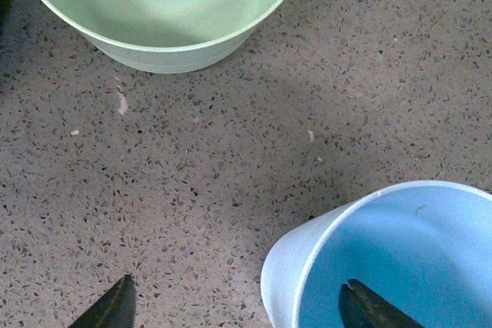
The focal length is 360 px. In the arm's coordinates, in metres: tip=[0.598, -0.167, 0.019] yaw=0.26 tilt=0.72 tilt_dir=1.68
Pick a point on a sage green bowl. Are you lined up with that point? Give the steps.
Sage green bowl: at (154, 32)
Spot straight below the gripper: (199, 285)
Error right in the picture ≈ -0.027 m
Error up in the picture ≈ 0.123 m
Picture right, in the arm's axes = (cos(yaw), sin(yaw)) = (cos(0.26), sin(0.26)) = (0.966, 0.257)
Picture up, in the arm's axes = (-sin(yaw), cos(yaw)) = (-0.257, 0.966)
Move = error right × picture right + error up × picture up = -0.027 × (0.966, 0.257) + 0.123 × (-0.257, 0.966) = (-0.058, 0.112) m
Goal = tip + move = (0.598, -0.167) + (-0.058, 0.112) = (0.540, -0.055) m
Distance to move = √((-0.058)² + 0.112²) = 0.126 m
Lined up (within 0.02 m)? 0.126 ≥ 0.02, so no
